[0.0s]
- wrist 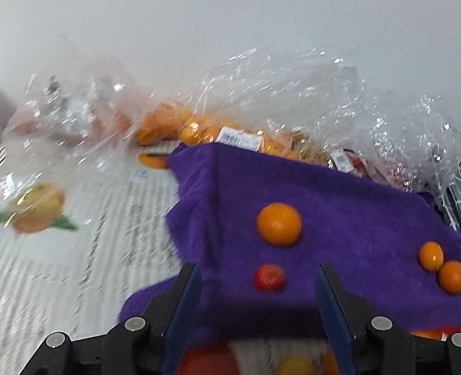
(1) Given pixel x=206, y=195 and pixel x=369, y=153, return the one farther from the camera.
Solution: Pixel x=369, y=153.
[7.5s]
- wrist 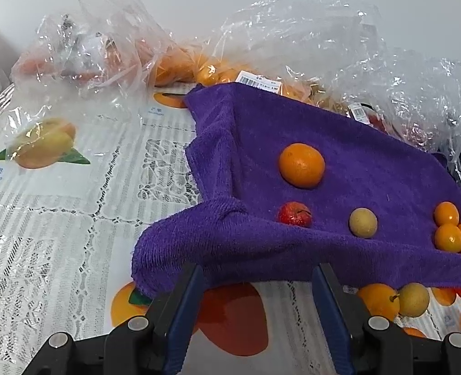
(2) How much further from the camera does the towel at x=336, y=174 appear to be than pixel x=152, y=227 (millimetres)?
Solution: 130 mm.
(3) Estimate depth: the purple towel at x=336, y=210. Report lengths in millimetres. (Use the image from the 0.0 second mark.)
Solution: 324 mm.
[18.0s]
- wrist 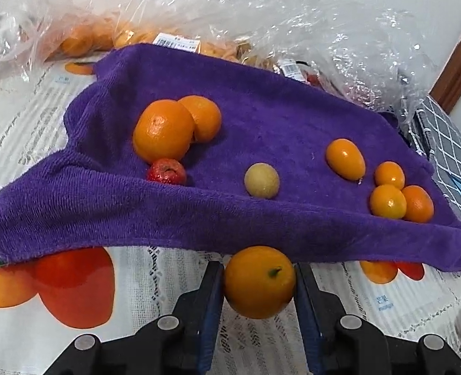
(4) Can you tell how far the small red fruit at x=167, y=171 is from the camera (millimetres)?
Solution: 158 mm.
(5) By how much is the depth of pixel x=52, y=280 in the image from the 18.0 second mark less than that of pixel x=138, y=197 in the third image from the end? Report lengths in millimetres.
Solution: 151 mm.
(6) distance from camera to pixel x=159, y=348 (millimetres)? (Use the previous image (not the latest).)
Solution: 68 mm.
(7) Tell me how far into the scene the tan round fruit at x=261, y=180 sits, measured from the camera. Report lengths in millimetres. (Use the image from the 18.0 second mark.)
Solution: 179 mm.
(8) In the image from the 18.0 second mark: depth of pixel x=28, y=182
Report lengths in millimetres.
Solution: 108 mm.
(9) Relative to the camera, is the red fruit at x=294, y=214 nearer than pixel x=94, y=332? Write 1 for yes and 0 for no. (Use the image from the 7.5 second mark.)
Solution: 0
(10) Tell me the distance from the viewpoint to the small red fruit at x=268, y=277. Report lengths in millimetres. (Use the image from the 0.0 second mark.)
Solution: 188 mm.
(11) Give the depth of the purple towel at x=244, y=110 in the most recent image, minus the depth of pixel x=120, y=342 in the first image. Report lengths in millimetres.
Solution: 214 mm.
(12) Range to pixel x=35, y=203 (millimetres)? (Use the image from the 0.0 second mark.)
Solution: 206 mm.
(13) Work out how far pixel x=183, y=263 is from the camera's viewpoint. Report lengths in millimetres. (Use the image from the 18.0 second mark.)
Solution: 145 mm.
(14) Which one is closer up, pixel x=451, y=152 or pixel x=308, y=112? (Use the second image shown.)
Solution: Pixel x=308, y=112.
